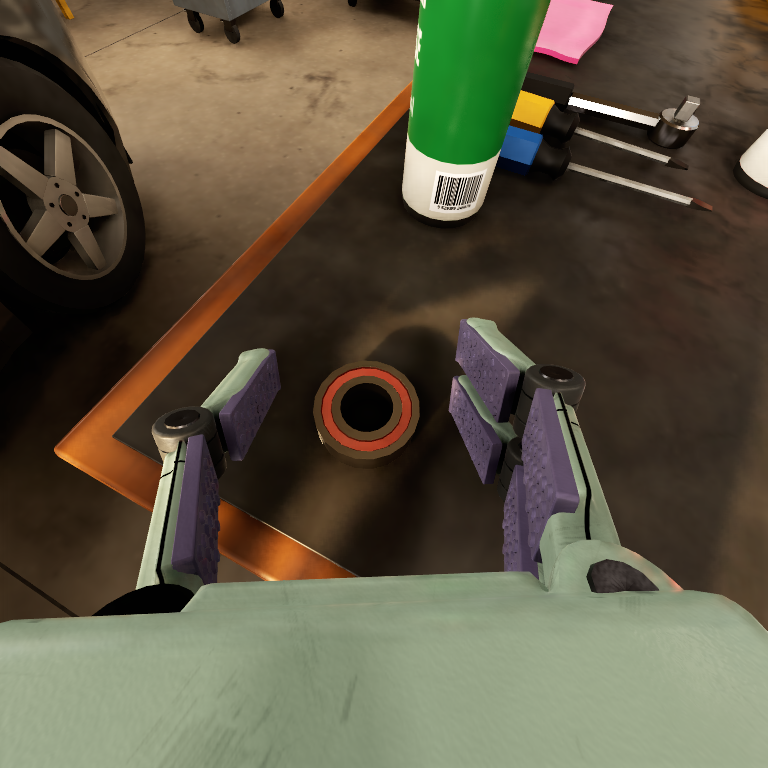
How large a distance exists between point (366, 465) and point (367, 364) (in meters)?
0.051

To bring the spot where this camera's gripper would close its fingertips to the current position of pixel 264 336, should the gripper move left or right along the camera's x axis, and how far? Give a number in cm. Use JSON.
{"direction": "left", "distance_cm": 6.6}

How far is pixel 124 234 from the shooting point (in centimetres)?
120.7

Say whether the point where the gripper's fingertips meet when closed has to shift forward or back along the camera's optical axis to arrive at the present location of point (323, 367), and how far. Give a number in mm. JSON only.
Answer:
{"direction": "forward", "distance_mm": 62}

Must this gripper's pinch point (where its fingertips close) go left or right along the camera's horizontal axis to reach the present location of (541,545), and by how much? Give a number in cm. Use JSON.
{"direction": "right", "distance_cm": 3.4}

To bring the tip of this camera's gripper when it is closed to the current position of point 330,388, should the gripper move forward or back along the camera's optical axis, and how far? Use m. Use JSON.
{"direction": "forward", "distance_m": 0.035}

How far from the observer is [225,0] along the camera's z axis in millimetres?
2015

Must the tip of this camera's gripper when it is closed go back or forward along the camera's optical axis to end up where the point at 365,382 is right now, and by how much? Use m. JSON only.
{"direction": "forward", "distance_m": 0.037}

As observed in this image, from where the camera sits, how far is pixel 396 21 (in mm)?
2528

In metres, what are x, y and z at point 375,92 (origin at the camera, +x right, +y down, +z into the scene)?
(-0.052, -1.793, 2.034)

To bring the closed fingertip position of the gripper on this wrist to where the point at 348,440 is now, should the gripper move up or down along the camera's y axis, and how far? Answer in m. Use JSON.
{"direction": "down", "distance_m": 0.026}

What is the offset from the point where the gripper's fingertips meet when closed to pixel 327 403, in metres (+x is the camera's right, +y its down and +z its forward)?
(-0.021, 0.010, 0.032)

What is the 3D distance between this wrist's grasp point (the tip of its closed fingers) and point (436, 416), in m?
0.065

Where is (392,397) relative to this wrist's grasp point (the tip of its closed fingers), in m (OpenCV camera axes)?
(0.011, 0.007, 0.034)

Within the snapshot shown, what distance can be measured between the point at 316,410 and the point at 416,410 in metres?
0.048

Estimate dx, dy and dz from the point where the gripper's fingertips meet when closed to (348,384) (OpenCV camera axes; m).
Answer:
(-0.011, 0.000, 0.036)

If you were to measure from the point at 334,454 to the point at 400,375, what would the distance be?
0.169 ft

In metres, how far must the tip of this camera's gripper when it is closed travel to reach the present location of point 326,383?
0.042

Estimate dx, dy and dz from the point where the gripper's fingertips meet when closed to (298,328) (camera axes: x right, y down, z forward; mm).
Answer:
(-46, -34, 74)

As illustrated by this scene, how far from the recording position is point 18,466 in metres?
0.971
